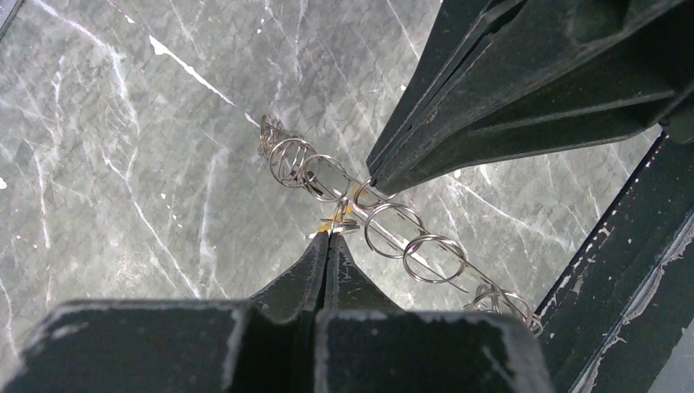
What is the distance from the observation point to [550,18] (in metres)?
0.062

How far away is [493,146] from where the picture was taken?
0.109m

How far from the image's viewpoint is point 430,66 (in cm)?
9.0

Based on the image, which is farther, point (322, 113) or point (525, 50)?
point (322, 113)

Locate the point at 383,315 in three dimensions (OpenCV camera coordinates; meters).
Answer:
(0.004, 0.011, 0.033)

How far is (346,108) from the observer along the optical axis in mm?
325

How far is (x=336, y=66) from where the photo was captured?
329 millimetres

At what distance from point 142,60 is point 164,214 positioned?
5.61 inches

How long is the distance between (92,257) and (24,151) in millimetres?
110

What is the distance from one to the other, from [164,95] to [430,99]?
29.7 centimetres

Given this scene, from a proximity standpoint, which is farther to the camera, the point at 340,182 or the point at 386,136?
the point at 340,182

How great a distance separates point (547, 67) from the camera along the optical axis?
0.211 feet

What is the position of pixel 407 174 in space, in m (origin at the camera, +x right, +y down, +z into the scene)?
(0.020, -0.008, 0.113)

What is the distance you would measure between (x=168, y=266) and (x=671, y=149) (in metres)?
0.484

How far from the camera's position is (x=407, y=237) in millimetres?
317

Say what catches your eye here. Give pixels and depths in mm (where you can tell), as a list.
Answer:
- tiny brass-yellow key [324, 225]
- keyring [371, 214]
- table [123, 164]: 306 mm

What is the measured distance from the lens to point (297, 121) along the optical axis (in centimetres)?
32.1

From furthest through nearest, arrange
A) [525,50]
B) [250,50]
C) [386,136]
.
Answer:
1. [250,50]
2. [386,136]
3. [525,50]
